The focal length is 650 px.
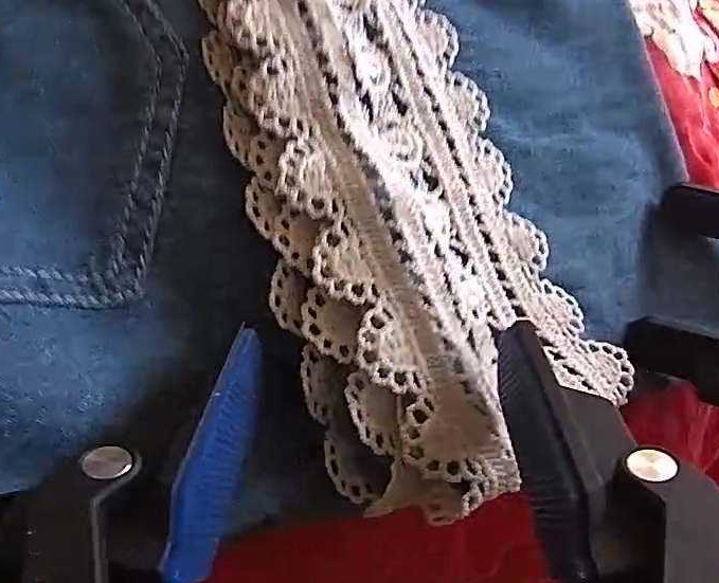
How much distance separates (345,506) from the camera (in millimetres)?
131

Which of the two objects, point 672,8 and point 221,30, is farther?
point 672,8

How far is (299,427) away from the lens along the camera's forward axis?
12.9 centimetres

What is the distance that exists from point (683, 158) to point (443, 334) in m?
0.158

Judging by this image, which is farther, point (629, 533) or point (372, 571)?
point (372, 571)

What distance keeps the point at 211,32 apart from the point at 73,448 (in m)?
0.095

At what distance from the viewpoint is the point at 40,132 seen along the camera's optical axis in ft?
0.390

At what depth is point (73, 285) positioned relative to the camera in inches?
4.45

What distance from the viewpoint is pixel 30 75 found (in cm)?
12.0

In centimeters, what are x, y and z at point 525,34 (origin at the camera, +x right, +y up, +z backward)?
(5.3, 8.0, -18.9)

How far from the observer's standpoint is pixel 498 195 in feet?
0.534

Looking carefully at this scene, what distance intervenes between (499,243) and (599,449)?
7.9 centimetres

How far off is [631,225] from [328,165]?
107 mm

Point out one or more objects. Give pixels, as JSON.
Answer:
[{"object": "white lace band", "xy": [364, 163]}]

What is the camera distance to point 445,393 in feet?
0.412

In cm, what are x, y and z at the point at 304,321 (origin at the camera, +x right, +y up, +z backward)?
(-1.1, -0.6, -13.0)

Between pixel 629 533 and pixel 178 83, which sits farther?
pixel 178 83

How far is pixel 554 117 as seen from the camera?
187 mm
